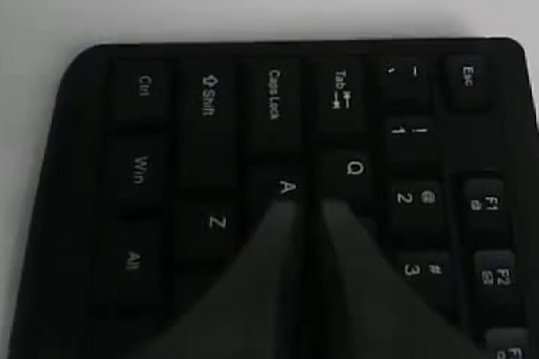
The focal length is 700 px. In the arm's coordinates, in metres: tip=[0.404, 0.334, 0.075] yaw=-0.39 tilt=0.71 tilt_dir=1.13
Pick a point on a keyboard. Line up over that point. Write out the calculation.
Keyboard: at (177, 140)
Where the gripper would land: (284, 314)
Offset right in the picture ≈ -0.032 m
Offset up in the picture ≈ 0.045 m
Picture right, in the arm's axes = (cos(yaw), sin(yaw)) = (cos(-0.39), sin(-0.39)) = (0.925, -0.380)
Picture up, in the arm's axes = (-sin(yaw), cos(yaw)) = (0.380, 0.925)
Move = offset right × picture right + offset up × picture up = -0.032 × (0.925, -0.380) + 0.045 × (0.380, 0.925) = (-0.013, 0.054) m
New position = tip + move = (0.404, 0.334) + (-0.013, 0.054) = (0.391, 0.388) m
Length of the move = √((-0.013)² + 0.054²) = 0.056 m
Lined up before moving (within 0.02 m)? 0.056 ≥ 0.02, so no
